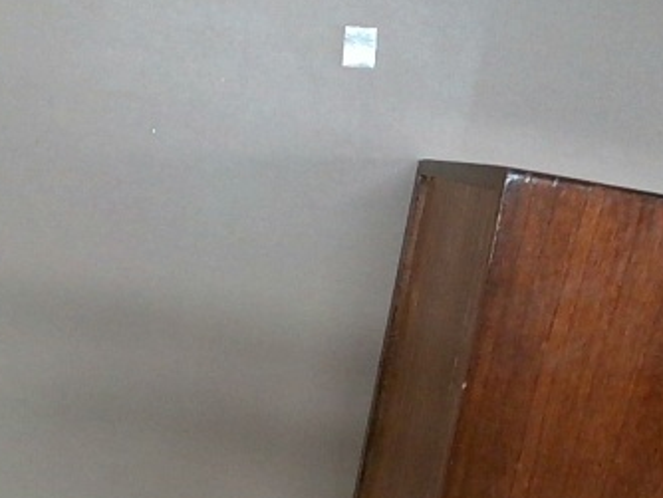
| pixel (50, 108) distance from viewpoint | 56.1 cm. |
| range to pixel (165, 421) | 60.2 cm. |
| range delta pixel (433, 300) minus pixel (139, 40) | -7.7 cm. |
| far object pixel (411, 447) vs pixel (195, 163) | Pixel (195, 163). |
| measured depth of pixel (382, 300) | 60.9 cm. |
